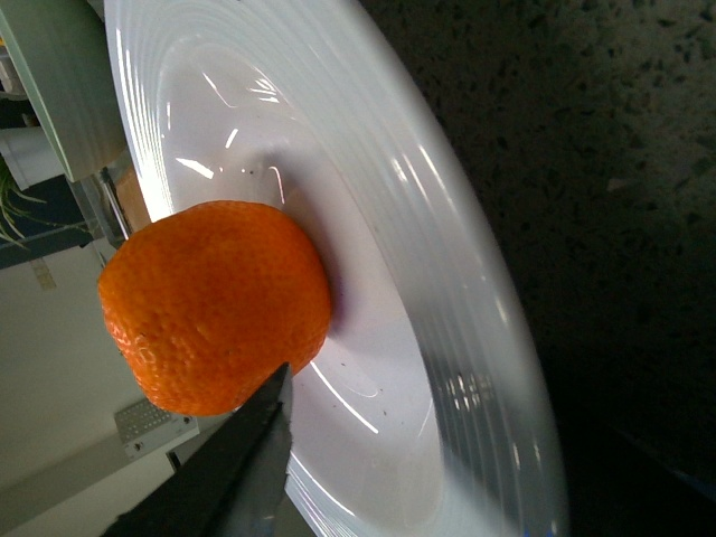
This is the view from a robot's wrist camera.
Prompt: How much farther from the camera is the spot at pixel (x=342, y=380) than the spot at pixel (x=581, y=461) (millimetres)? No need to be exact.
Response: 100 mm.

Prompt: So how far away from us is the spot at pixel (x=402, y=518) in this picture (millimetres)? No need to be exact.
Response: 132 mm.

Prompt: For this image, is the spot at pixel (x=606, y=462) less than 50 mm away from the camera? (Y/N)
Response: N.

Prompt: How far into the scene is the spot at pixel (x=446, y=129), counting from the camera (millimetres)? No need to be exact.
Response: 90 mm.

